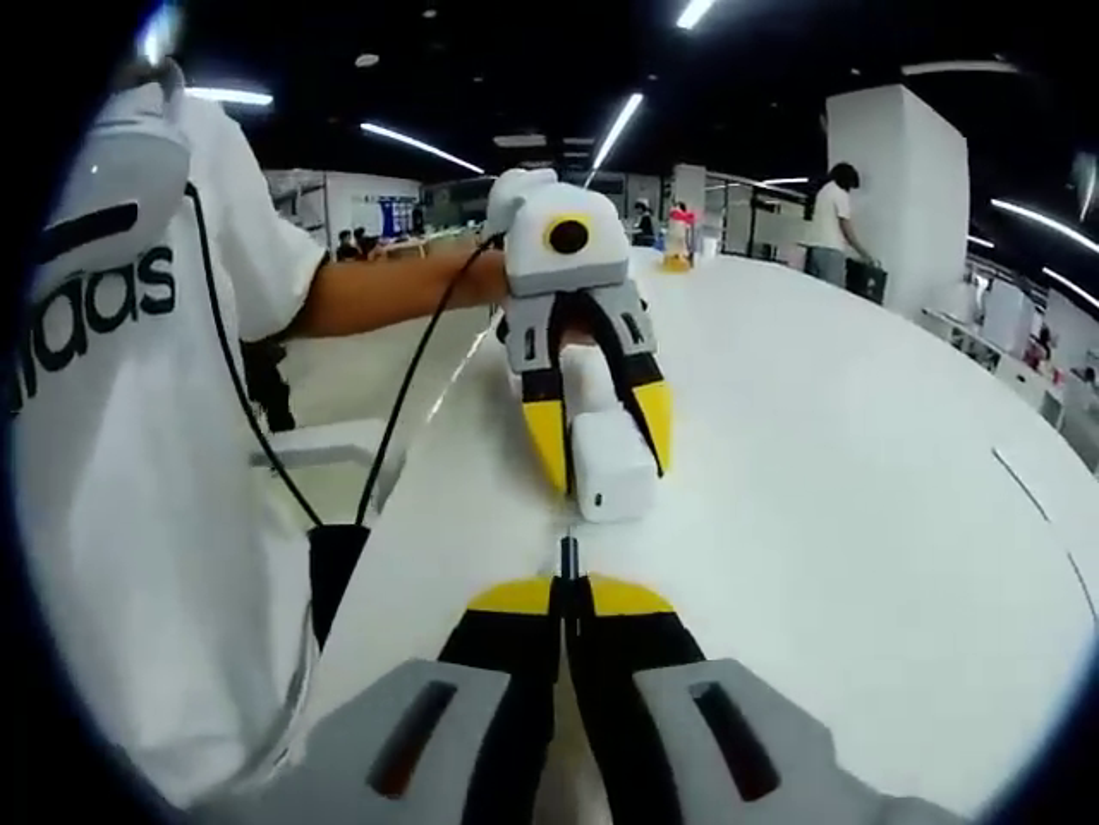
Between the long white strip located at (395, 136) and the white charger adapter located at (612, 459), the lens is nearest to the white charger adapter.
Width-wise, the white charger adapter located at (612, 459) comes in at 3.9 cm.
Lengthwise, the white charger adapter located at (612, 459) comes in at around 5.9 cm.
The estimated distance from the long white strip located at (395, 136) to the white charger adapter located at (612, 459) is 615.5 cm.
